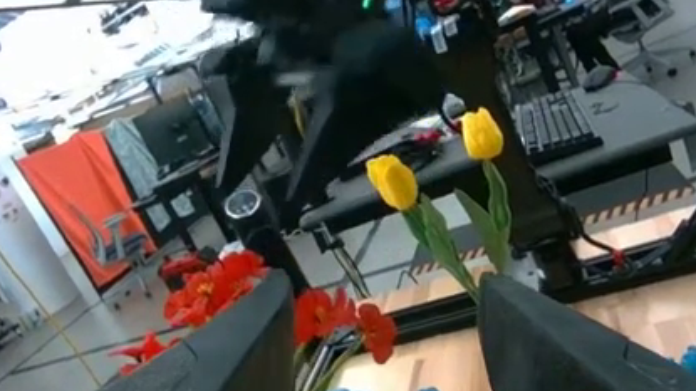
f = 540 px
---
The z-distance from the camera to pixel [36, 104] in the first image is 17.0 ft.
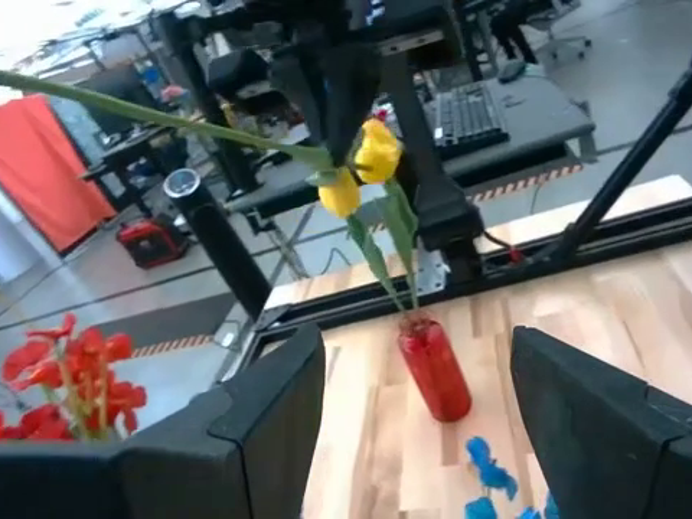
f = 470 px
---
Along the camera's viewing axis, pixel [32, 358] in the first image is 15.5 ft out.
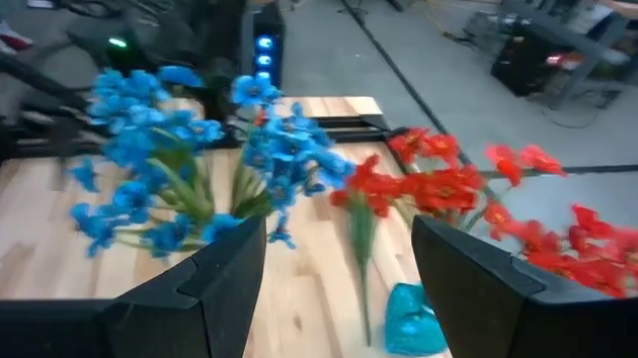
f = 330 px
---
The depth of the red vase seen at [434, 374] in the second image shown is 1.6 ft.
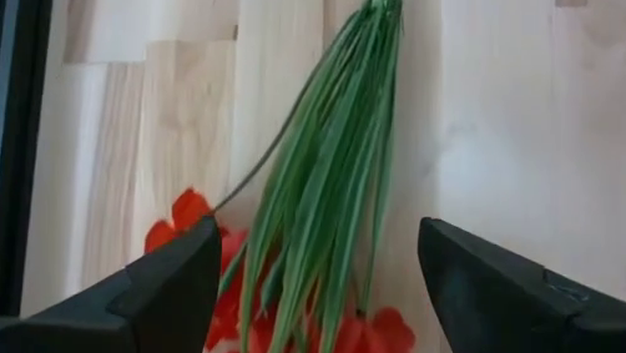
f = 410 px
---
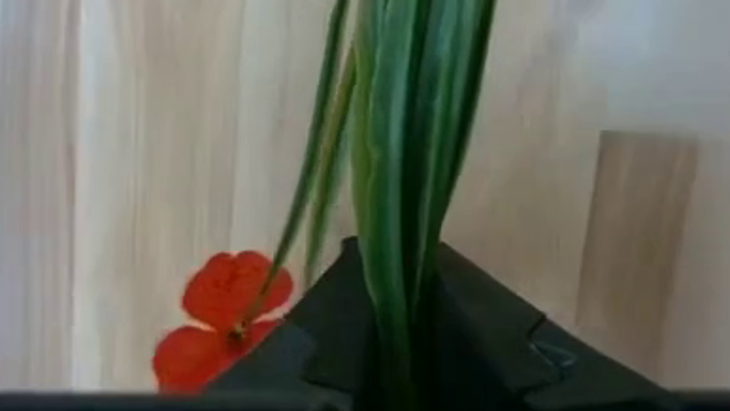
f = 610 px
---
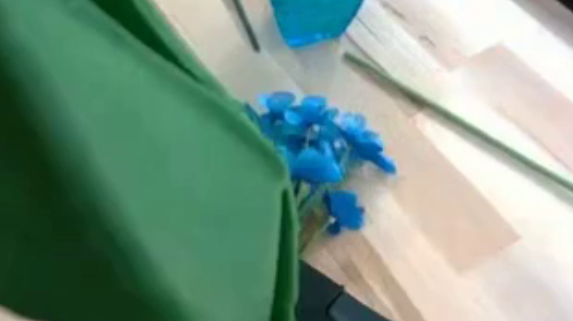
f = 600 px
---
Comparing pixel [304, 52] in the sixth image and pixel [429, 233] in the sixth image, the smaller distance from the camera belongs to pixel [429, 233] in the sixth image.
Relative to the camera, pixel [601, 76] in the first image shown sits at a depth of 4.7 ft.
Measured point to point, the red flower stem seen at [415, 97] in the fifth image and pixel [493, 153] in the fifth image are 0.2 ft apart.
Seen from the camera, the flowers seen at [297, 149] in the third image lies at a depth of 0.8 ft.
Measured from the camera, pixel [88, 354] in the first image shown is 13.4 ft away.
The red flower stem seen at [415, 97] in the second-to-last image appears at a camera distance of 0.3 ft.
